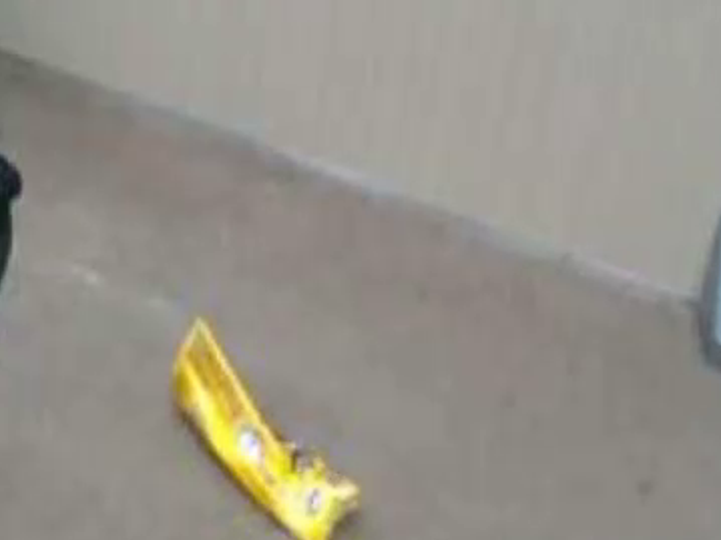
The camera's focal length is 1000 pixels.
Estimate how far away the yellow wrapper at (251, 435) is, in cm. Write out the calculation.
Real size ≈ 18.1 cm
Opposite edges: (177, 355), (334, 524)
Size in pixels = √((334 - 177)² + (524 - 355)²) = 231 px
Depth = focal length × real size / size in pixels = 1000 × 18.1 / 231 = 78.4 cm
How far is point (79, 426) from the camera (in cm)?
80.5
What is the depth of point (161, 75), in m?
1.365
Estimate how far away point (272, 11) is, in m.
1.318
